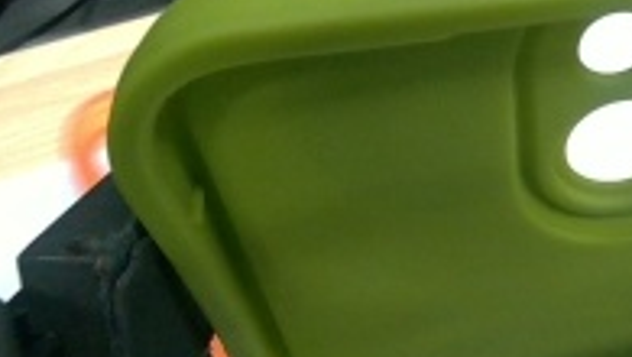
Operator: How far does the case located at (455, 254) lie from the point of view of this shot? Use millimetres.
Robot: 80 mm
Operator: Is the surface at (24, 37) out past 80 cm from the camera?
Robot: Yes
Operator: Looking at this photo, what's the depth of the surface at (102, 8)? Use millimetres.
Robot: 1378 mm
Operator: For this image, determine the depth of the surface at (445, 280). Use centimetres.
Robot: 8.3 cm
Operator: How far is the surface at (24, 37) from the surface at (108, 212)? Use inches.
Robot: 55.1 in
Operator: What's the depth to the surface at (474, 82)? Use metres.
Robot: 0.065 m
